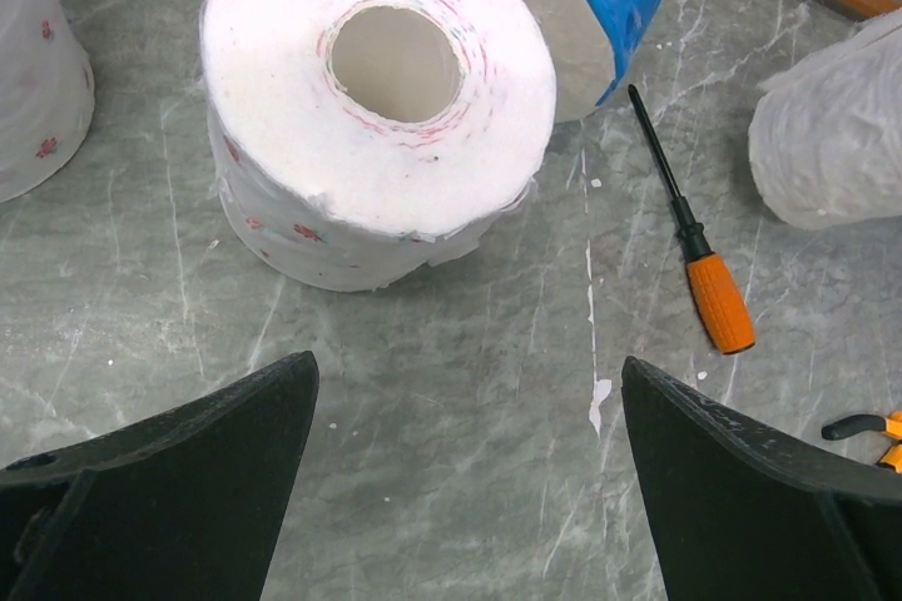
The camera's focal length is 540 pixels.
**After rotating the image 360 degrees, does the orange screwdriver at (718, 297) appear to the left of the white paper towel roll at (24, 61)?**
No

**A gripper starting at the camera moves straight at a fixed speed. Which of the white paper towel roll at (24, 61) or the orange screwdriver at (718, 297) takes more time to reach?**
The orange screwdriver

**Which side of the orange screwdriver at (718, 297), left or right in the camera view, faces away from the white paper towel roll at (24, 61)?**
Right

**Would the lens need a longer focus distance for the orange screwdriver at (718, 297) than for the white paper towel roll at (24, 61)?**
Yes

